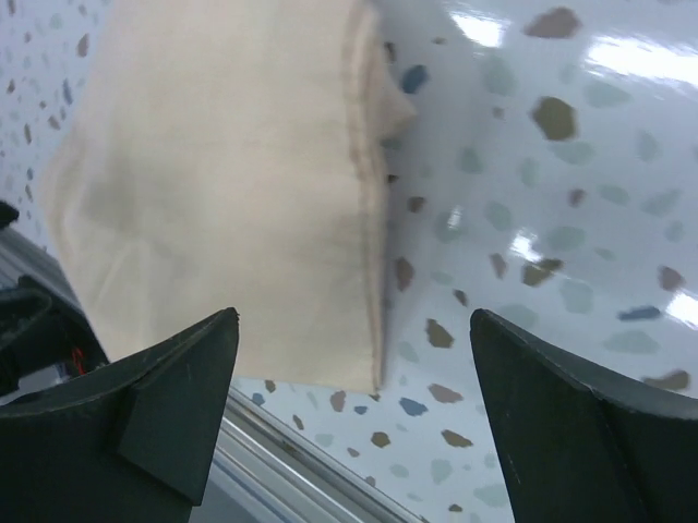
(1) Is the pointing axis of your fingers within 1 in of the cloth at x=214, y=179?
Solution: No
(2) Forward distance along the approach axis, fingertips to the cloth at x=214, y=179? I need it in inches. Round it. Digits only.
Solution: 4
